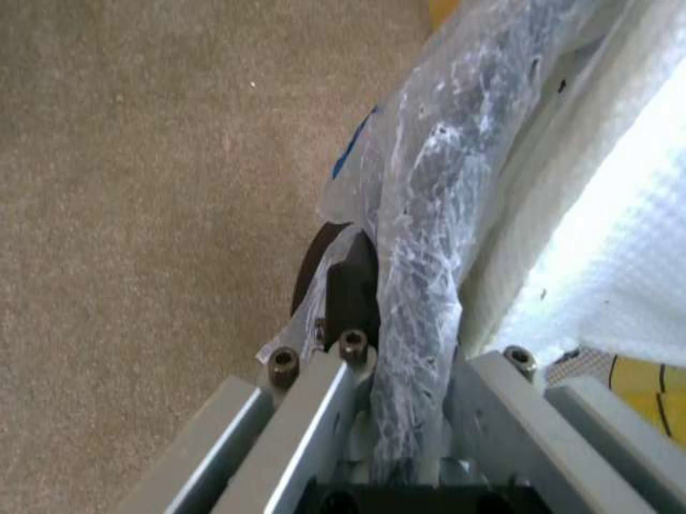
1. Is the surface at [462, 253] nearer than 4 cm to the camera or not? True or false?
False
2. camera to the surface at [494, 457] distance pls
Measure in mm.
83 mm, roughly.
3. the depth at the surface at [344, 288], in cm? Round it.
Depth: 12 cm.
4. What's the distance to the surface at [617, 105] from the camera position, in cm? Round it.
Looks like 8 cm.
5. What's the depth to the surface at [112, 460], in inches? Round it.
Roughly 13 in.
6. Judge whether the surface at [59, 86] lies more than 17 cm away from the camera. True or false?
True
